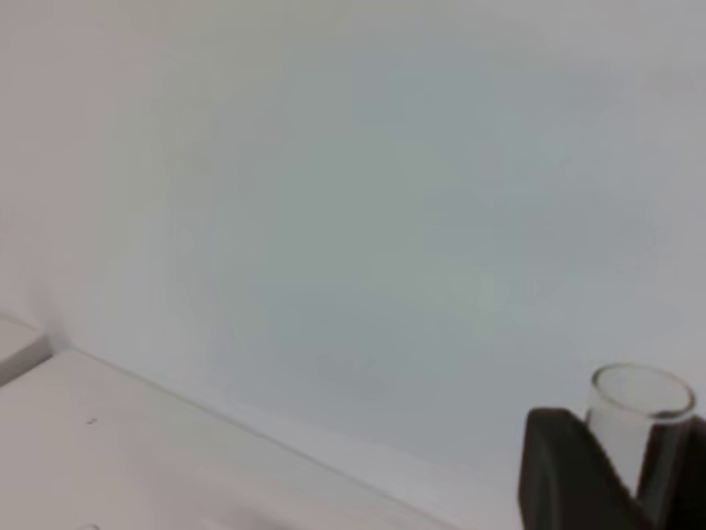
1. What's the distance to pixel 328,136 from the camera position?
Approx. 46.4 centimeters.
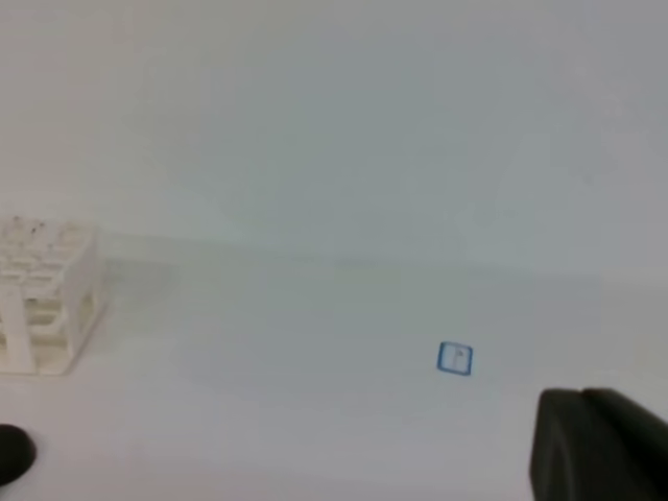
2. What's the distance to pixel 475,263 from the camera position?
Approx. 63.8 centimeters.
